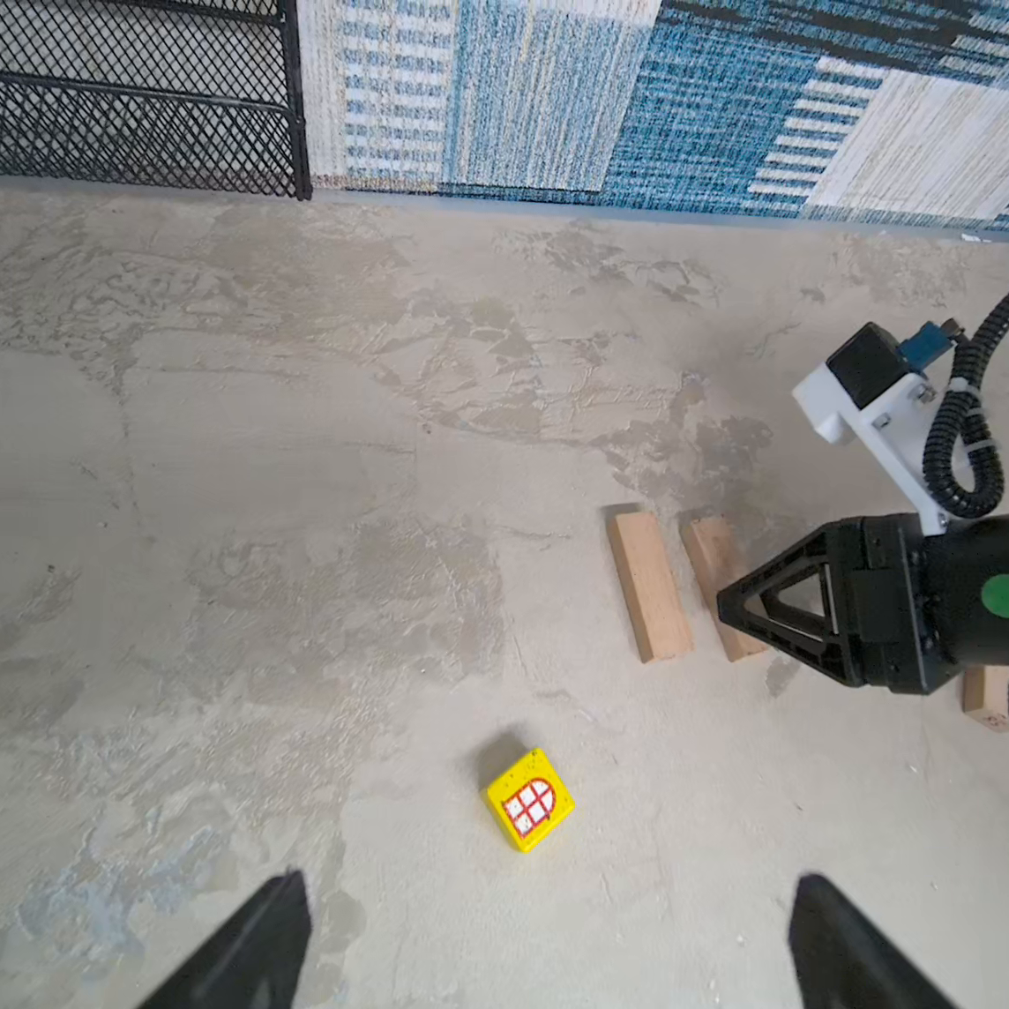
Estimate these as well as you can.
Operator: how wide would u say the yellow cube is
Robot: 30 millimetres
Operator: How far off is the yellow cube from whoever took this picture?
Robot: 250 millimetres
